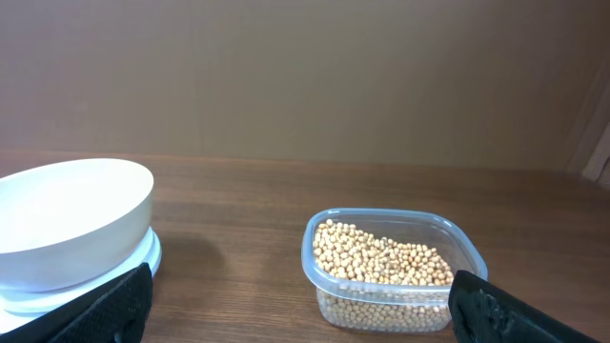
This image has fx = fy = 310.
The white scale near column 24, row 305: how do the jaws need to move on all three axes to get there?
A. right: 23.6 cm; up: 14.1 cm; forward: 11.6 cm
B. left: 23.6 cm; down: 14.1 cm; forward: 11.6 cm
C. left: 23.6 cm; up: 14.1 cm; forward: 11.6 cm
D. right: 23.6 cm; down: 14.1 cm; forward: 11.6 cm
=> B
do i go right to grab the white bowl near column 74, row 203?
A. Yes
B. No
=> B
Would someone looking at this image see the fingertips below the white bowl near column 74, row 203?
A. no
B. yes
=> B
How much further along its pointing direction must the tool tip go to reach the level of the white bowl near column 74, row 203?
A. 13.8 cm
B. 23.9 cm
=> B
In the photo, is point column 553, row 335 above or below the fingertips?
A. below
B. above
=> A
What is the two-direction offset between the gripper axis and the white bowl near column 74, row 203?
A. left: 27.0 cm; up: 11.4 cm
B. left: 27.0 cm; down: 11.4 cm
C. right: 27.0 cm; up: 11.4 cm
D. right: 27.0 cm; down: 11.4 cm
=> B
